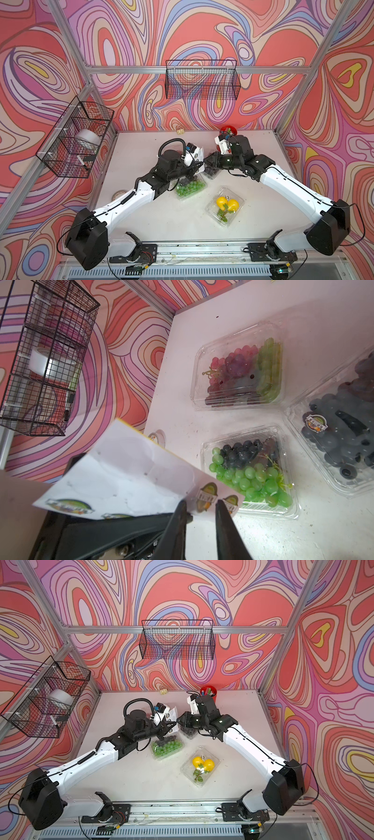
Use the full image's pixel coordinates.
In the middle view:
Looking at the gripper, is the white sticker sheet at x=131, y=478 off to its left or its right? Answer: left
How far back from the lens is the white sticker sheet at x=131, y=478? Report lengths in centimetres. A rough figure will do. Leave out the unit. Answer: 8
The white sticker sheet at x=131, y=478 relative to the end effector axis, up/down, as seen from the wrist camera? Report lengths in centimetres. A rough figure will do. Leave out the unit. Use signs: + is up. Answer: +3
